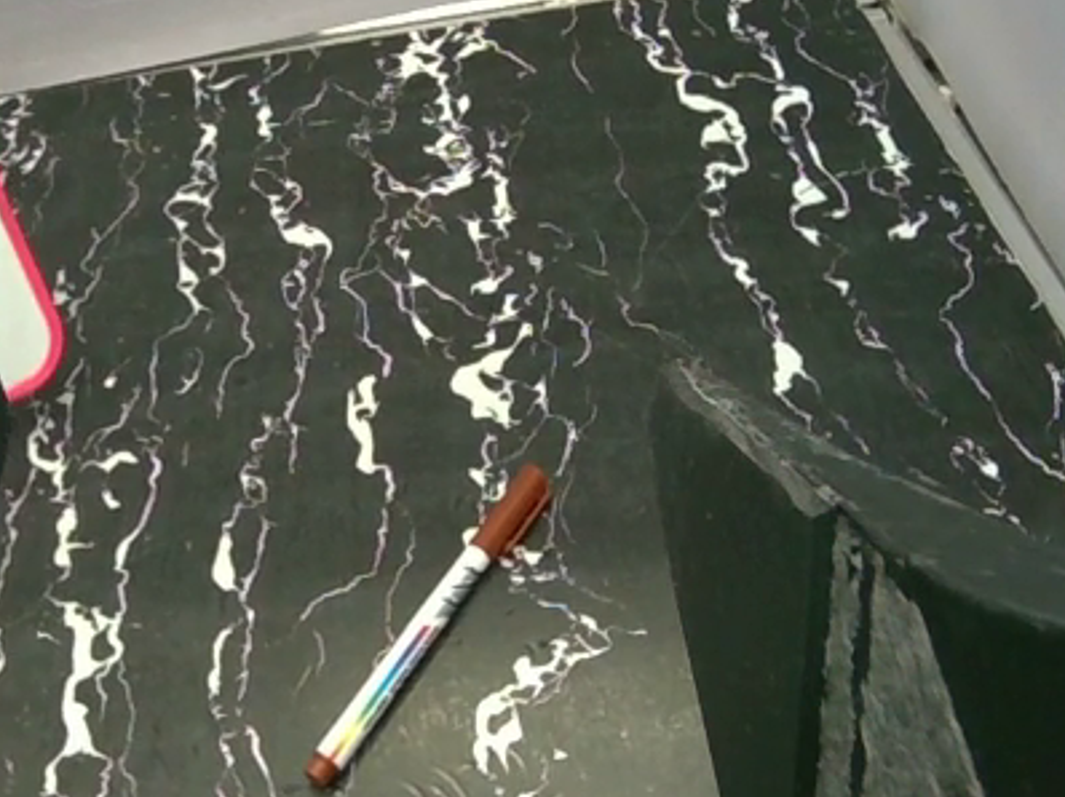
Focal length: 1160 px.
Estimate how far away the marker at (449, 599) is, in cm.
42.1
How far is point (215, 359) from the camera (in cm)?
53.8
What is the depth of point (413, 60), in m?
0.691
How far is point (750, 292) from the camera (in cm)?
51.3
